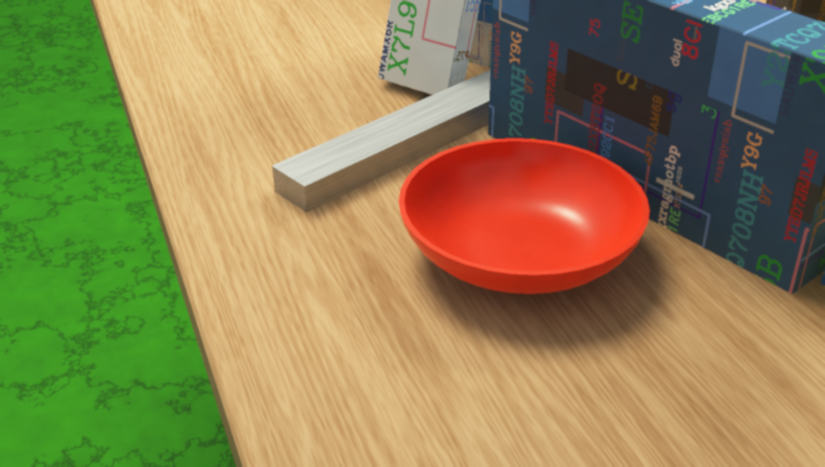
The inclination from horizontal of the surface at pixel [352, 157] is 1 degree.
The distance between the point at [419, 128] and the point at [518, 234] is 112 mm.
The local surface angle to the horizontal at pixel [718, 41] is 90 degrees.
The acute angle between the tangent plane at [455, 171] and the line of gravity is 29 degrees.
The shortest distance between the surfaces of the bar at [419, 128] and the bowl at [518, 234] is 49 mm.
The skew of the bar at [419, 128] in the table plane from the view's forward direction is 47 degrees.
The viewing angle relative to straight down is 55 degrees.
